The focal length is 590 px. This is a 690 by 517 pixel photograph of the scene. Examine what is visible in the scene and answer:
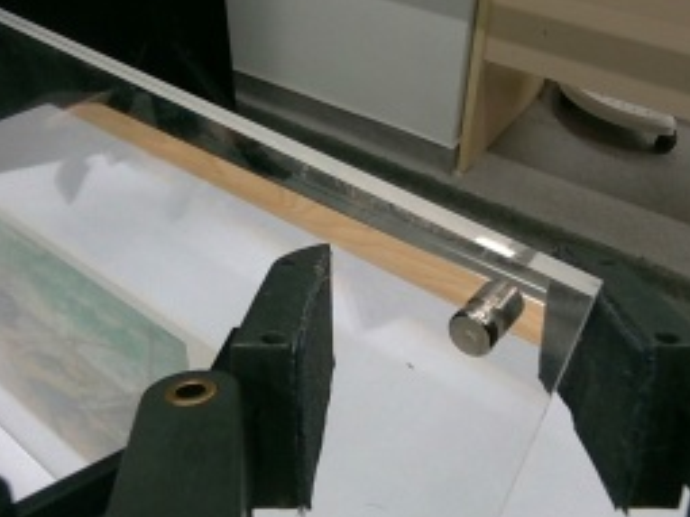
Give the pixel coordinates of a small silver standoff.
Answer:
(483, 318)

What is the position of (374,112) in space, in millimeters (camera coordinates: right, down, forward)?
(86, -405, 1625)

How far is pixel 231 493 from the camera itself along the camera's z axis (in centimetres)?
5.4

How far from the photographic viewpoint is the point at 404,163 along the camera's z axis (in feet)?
5.312

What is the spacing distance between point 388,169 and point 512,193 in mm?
342

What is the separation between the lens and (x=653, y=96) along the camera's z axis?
1180 mm

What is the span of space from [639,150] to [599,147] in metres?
0.120

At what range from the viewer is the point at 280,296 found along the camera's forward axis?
0.086 meters

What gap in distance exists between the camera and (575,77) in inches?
49.61

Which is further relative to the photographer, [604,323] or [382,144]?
[382,144]

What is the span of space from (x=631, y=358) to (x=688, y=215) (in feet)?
5.252

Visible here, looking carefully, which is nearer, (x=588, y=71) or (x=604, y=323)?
(x=604, y=323)

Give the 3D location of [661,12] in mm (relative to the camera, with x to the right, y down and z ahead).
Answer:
(611, -475, 1079)

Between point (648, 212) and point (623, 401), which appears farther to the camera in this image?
point (648, 212)

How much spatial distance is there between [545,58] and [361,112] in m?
0.547

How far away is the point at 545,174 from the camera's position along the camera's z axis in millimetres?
1569

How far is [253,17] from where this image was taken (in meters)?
1.667

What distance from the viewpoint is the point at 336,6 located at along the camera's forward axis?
1.486 m
